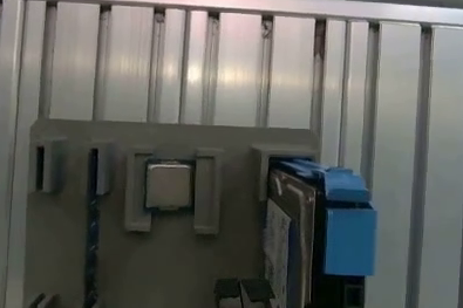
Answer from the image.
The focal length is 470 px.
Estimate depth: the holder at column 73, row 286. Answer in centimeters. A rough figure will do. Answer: 33 cm
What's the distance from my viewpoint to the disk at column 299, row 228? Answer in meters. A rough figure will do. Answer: 0.20 m
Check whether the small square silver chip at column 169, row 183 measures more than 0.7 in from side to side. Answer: yes
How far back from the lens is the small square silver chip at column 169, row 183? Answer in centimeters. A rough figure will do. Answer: 32 cm
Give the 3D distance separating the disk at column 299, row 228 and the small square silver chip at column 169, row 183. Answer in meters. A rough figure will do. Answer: 0.14 m
